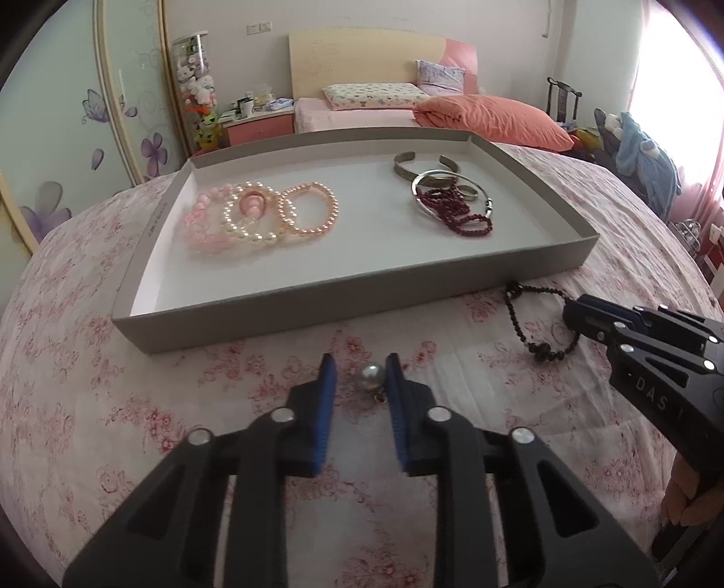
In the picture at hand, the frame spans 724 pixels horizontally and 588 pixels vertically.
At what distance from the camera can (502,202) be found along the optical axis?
0.22 metres

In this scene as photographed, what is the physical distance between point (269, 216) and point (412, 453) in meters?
0.18

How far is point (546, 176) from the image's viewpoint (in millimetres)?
284

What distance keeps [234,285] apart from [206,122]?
1949 millimetres

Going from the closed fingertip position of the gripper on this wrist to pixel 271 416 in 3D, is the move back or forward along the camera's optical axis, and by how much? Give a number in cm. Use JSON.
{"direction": "back", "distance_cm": 5.4}

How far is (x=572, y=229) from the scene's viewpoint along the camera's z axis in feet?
0.58

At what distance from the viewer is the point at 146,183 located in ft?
0.90

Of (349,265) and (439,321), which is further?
(349,265)

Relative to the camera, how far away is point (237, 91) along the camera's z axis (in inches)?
57.25

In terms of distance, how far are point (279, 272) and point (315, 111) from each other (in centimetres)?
164.3

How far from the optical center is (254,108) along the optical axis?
4.759 ft

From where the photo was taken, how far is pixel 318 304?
0.416 ft

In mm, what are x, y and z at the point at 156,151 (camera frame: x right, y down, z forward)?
(-1229, -866, 1170)

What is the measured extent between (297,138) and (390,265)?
0.589 feet

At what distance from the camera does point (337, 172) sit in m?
0.24

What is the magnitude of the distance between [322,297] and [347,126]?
1.34m

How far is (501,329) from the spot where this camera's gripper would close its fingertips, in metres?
0.08

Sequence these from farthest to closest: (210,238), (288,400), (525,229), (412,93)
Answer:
(412,93) > (525,229) > (210,238) > (288,400)

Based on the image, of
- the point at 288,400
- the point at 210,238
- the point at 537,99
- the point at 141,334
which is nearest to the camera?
the point at 288,400

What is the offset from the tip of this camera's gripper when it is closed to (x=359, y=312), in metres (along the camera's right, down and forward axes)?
(0.000, -0.026, 0.010)

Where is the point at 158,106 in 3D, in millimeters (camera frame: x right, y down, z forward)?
(-1282, -1200, 1093)

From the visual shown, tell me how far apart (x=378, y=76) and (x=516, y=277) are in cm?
212.1

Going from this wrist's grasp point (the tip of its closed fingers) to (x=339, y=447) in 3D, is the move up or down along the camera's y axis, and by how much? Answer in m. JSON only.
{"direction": "down", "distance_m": 0.029}

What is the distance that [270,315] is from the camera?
0.409 ft

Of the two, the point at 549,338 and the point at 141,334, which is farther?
the point at 549,338

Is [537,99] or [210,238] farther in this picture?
[537,99]

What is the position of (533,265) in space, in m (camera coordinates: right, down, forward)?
(0.109, -0.019, 0.150)
